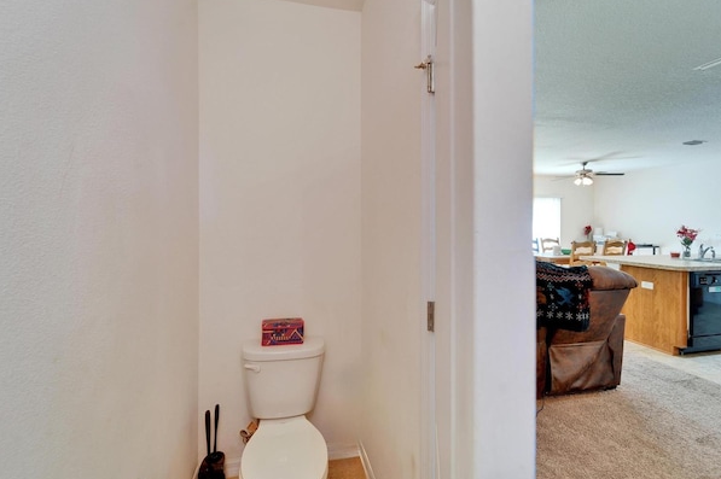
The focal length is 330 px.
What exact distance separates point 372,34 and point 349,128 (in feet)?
1.56

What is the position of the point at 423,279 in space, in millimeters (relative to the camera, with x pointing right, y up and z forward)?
(192, -123, 1004)

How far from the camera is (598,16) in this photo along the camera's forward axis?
1.83 m

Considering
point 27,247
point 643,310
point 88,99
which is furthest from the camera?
point 643,310

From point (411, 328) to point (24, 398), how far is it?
96 centimetres

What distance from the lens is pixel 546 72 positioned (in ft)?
8.22

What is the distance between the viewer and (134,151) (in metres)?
0.92

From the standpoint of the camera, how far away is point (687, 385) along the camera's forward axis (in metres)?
2.73

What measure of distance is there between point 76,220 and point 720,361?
5.06 meters

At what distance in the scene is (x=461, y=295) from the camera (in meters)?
0.75

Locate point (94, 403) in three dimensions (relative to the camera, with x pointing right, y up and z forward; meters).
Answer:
(-0.59, -0.36, 0.70)

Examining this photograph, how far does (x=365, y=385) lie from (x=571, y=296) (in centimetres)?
154

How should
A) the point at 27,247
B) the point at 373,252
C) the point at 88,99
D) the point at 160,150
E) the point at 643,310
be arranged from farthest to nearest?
the point at 643,310
the point at 373,252
the point at 160,150
the point at 88,99
the point at 27,247

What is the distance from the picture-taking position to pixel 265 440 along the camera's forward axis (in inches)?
56.7

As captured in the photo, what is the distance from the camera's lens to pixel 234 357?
1.74 metres

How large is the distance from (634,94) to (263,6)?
310 centimetres

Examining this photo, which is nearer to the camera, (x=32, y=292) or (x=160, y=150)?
(x=32, y=292)

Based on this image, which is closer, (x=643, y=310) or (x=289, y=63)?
(x=289, y=63)

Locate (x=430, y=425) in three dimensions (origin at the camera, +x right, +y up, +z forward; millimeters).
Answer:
(203, -542, 948)

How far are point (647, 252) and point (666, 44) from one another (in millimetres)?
5869

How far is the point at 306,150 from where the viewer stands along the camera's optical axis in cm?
184

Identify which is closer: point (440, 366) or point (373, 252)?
point (440, 366)

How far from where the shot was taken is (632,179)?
678 cm
